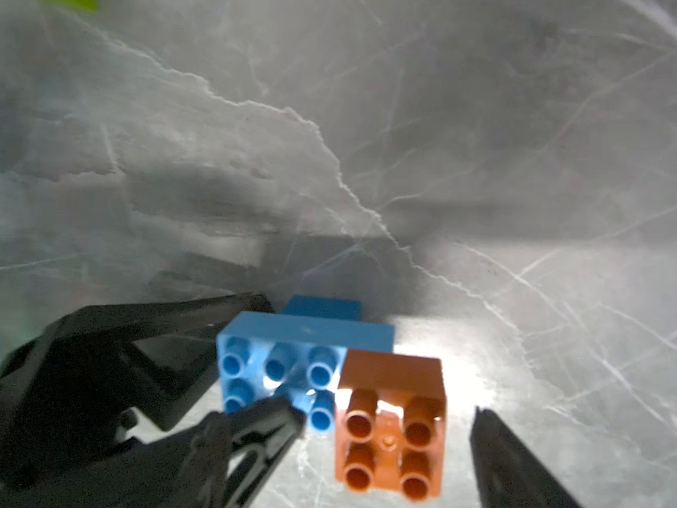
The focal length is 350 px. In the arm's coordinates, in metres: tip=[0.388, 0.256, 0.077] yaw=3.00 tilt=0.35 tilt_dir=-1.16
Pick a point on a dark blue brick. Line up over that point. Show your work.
Dark blue brick: at (322, 307)
Going straight down, the gripper lands at: (346, 413)
Offset right in the picture: about -0.020 m
Offset up in the picture: about 0.008 m
Picture right, in the arm's axes = (cos(yaw), sin(yaw)) = (cos(3.00), sin(3.00)) = (-0.990, 0.141)
Picture up, in the arm's axes = (-sin(yaw), cos(yaw)) = (-0.141, -0.990)
Move = offset right * picture right + offset up * picture up = -0.020 * (-0.990, 0.141) + 0.008 * (-0.141, -0.990) = (0.019, -0.011) m
New position = tip + move = (0.388, 0.256) + (0.019, -0.011) = (0.407, 0.245) m
Length of the move = sqrt(0.019^2 + (-0.011)^2) = 0.022 m
Lined up to begin with (within 0.02 m)? 0.022 >= 0.02, so no
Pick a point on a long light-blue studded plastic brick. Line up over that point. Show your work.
Long light-blue studded plastic brick: at (300, 337)
Going straight down, the gripper lands at: (346, 413)
Offset right in the picture: about -0.021 m
Offset up in the picture: about 0.010 m
Picture right, in the arm's axes = (cos(yaw), sin(yaw)) = (cos(3.00), sin(3.00)) = (-0.990, 0.141)
Picture up, in the arm's axes = (-sin(yaw), cos(yaw)) = (-0.141, -0.990)
Move = offset right * picture right + offset up * picture up = -0.021 * (-0.990, 0.141) + 0.010 * (-0.141, -0.990) = (0.019, -0.013) m
New position = tip + move = (0.388, 0.256) + (0.019, -0.013) = (0.407, 0.243) m
Length of the move = sqrt(0.019^2 + (-0.013)^2) = 0.023 m
Lined up to begin with (within 0.02 m)? 0.023 >= 0.02, so no
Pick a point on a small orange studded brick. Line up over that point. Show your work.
Small orange studded brick: at (390, 425)
Going straight down, the gripper lands at: (346, 413)
Offset right in the picture: about 0.012 m
Offset up in the picture: about -0.003 m
Picture right, in the arm's axes = (cos(yaw), sin(yaw)) = (cos(3.00), sin(3.00)) = (-0.990, 0.141)
Picture up, in the arm's axes = (-sin(yaw), cos(yaw)) = (-0.141, -0.990)
Move = offset right * picture right + offset up * picture up = 0.012 * (-0.990, 0.141) + (-0.003) * (-0.141, -0.990) = (-0.011, 0.005) m
New position = tip + move = (0.388, 0.256) + (-0.011, 0.005) = (0.377, 0.261) m
Length of the move = sqrt((-0.011)^2 + 0.005^2) = 0.012 m
Lined up to begin with (within 0.02 m)? 0.012 < 0.02, so yes
